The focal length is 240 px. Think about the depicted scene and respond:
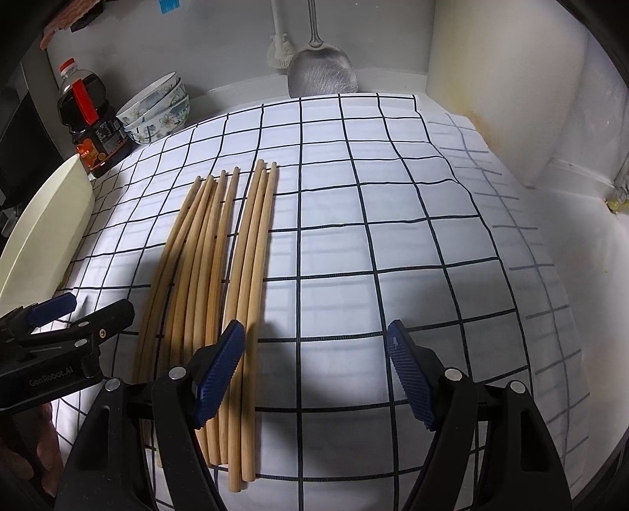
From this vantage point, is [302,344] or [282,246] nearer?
[302,344]

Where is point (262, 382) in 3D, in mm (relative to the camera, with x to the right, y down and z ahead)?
(-28, 60, 116)

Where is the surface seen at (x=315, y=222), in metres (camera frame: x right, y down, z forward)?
(0.000, -0.032, 0.169)

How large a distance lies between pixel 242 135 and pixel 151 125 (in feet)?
0.51

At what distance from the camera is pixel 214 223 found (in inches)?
6.89

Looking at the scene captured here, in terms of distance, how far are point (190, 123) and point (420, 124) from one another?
1.144 feet

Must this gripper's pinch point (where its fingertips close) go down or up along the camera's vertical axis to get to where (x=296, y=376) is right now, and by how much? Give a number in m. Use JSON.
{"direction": "down", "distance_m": 0.020}

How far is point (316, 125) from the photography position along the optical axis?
23.6 centimetres

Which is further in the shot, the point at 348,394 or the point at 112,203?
the point at 112,203

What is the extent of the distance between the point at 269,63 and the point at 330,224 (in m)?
0.32

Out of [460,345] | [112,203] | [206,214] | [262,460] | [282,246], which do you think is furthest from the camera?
[112,203]

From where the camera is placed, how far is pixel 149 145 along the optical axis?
265 mm

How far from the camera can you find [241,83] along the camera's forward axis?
305mm

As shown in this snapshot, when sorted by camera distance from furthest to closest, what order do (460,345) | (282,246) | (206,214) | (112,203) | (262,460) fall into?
1. (112,203)
2. (206,214)
3. (282,246)
4. (460,345)
5. (262,460)

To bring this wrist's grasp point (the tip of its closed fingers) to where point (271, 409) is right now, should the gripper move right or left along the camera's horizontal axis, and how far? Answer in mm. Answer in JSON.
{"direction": "left", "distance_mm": 24}

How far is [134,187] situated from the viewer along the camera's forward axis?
0.23m

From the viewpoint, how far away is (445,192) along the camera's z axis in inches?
6.66

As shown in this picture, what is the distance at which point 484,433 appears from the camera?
0.08m

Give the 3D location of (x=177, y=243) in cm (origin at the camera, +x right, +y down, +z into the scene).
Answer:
(-10.9, -1.9, 16.9)

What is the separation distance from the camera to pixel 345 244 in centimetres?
15.7

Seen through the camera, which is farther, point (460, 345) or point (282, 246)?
point (282, 246)

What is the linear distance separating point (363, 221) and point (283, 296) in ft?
0.25

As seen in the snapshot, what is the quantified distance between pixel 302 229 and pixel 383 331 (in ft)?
0.29

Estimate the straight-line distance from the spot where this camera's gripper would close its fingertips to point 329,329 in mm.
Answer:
7

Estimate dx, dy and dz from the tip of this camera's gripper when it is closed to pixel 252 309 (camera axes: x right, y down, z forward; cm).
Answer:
(-3.8, -1.2, 0.7)

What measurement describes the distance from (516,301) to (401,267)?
0.09 metres

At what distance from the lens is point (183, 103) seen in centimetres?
25.9
